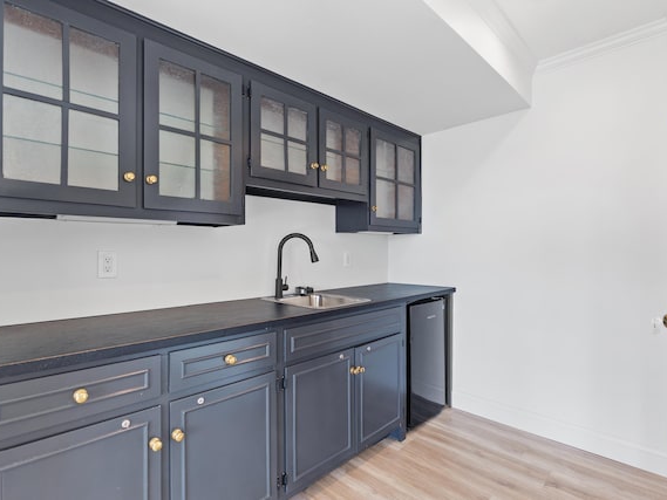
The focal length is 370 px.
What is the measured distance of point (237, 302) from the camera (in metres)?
2.04

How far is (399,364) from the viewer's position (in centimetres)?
231

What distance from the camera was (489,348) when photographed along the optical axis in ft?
8.94

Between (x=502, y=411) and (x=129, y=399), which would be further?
(x=502, y=411)

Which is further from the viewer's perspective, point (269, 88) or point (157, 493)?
point (269, 88)

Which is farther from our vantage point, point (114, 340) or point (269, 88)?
point (269, 88)

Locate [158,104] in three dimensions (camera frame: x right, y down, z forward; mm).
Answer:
(-720, -598, 1488)

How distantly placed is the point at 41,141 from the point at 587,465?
306 cm

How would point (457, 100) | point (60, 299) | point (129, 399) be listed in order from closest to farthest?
point (129, 399) < point (60, 299) < point (457, 100)

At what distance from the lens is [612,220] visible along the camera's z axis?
222 centimetres

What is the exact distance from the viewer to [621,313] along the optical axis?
7.22ft

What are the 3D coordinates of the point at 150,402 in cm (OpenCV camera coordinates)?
(-61, 51, 121)

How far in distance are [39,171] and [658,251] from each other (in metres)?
2.92

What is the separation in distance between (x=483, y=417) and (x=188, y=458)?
7.22 ft

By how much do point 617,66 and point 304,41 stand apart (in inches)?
73.6

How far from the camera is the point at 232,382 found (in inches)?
56.4

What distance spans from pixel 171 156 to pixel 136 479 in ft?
3.96

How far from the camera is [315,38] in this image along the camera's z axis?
1680 mm

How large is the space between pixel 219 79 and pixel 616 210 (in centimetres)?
231

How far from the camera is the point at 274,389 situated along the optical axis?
5.18ft

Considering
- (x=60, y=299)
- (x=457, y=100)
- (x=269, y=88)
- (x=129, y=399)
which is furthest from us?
(x=457, y=100)

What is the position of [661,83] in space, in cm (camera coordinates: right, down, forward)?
(179, -91, 207)

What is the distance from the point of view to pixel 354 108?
2.46 m
